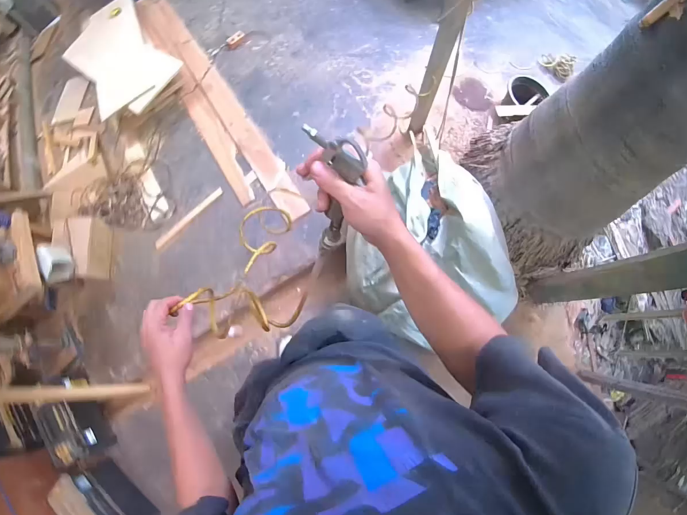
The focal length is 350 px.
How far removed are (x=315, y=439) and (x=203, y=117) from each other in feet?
6.149

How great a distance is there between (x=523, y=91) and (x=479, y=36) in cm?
67.4

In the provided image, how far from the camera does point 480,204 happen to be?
1114mm

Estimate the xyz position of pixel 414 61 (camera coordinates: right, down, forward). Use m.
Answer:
(0.418, -1.129, 1.779)

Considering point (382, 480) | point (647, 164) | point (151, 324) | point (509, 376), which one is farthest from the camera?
point (647, 164)

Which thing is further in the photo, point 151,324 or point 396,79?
point 396,79

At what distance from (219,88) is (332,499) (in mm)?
2104

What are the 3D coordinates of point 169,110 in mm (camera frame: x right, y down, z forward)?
(-1006, -866, 1749)

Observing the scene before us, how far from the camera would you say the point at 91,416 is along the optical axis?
1.414 m

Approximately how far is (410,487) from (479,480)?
49 mm

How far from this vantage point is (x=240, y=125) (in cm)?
172.0

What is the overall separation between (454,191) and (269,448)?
3.320 ft

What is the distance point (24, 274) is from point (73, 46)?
2.041 meters

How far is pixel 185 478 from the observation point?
37.7 cm

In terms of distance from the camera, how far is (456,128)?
1.682 m

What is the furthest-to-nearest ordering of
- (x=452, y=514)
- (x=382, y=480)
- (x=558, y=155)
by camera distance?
(x=558, y=155) > (x=382, y=480) > (x=452, y=514)

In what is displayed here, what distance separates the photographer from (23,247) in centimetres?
113.9

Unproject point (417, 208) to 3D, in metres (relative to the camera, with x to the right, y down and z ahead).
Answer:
(0.224, -0.147, 1.044)

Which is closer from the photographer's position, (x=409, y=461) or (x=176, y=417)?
(x=409, y=461)

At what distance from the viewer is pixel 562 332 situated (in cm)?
149.5

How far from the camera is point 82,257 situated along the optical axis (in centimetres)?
141.7

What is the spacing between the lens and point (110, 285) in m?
1.556
